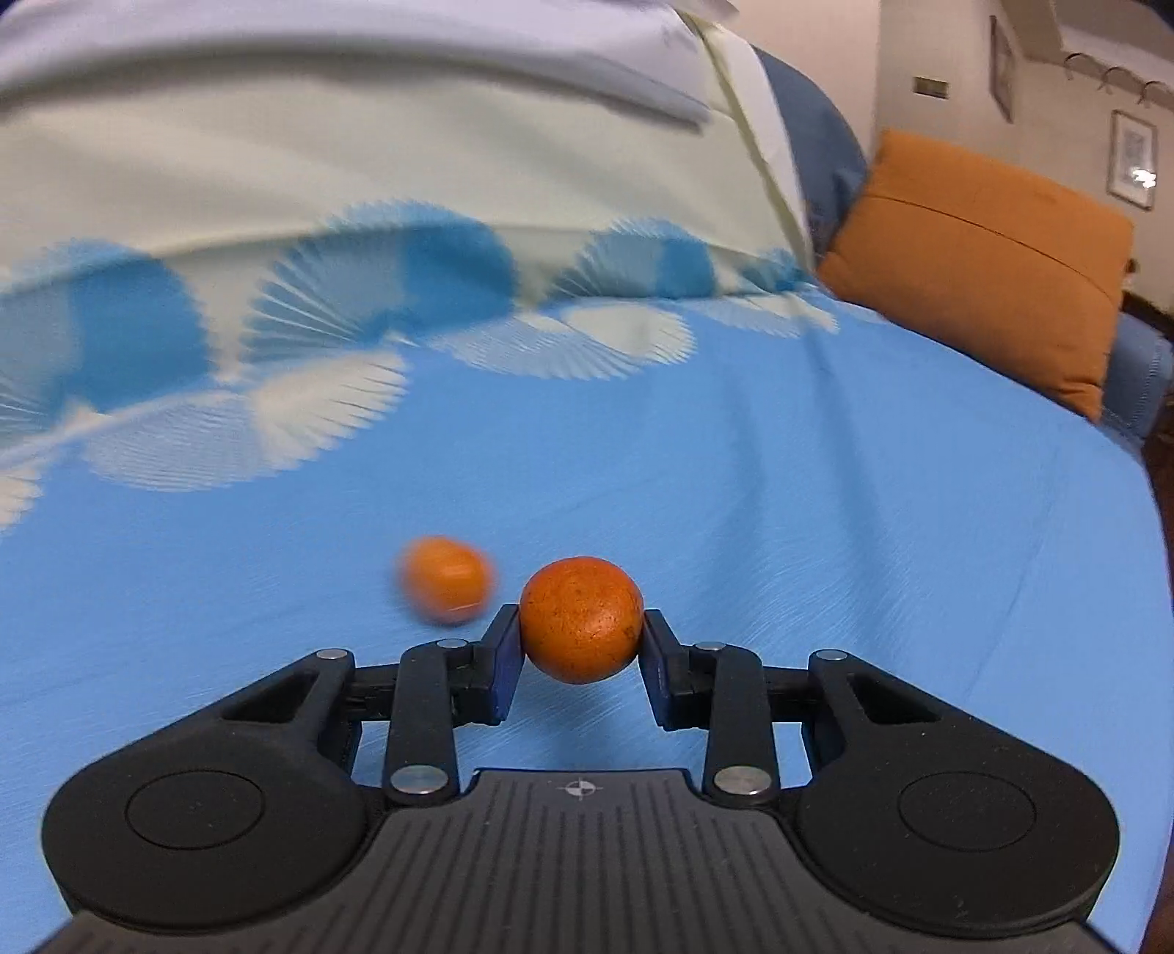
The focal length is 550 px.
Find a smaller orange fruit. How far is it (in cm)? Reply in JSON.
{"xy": [582, 621], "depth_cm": 12.2}
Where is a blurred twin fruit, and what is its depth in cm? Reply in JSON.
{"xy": [446, 580], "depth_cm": 20.7}
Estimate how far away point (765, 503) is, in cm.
29.4
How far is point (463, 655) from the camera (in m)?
0.10
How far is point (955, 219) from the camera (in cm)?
63.2
